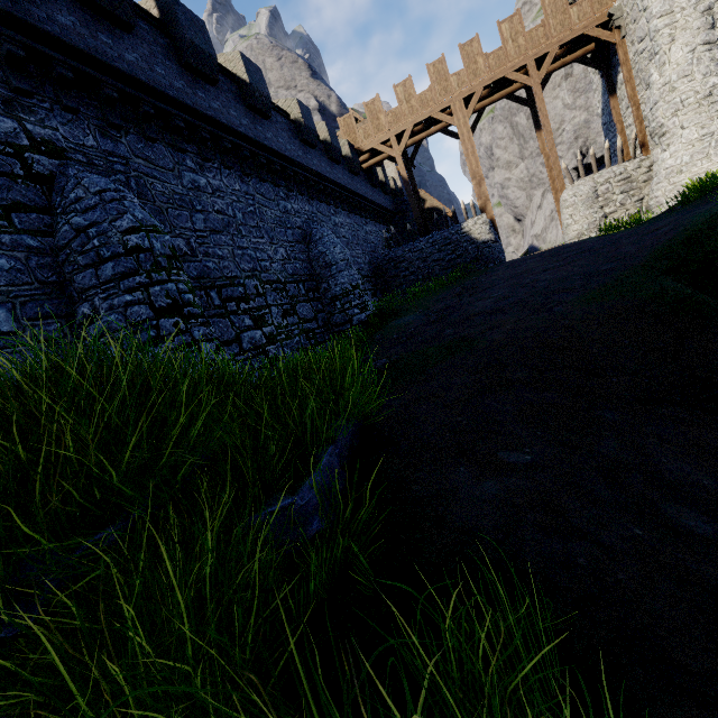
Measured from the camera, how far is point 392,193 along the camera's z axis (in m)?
31.5

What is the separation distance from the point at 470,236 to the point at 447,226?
64.5 inches

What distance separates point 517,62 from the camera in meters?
19.2

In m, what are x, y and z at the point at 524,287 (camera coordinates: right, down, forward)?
(4.93, -2.12, 10.69)

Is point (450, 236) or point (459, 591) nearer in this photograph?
point (459, 591)

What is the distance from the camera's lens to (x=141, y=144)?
9.44 m

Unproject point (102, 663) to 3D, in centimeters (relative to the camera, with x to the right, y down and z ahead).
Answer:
(-99, 118, 139)

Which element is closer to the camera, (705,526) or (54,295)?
(705,526)

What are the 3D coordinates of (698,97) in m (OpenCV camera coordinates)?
(13.71, -10.59, 14.51)

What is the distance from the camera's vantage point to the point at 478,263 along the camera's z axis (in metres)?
21.3

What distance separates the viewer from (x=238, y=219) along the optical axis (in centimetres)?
1229

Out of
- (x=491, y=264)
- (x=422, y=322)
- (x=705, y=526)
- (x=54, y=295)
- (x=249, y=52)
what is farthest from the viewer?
(x=249, y=52)

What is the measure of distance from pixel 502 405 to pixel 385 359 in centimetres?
341

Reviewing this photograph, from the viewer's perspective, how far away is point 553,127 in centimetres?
4316

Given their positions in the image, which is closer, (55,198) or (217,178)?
(55,198)

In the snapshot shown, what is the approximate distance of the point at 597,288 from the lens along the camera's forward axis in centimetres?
780

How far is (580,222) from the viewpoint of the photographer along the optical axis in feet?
63.2

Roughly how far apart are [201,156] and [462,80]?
1689 centimetres

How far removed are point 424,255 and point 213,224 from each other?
1436 centimetres

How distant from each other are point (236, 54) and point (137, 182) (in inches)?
315

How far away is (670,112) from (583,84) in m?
32.1

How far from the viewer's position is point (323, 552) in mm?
2201

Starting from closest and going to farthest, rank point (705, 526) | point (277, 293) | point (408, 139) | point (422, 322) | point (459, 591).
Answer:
point (459, 591) → point (705, 526) → point (422, 322) → point (277, 293) → point (408, 139)
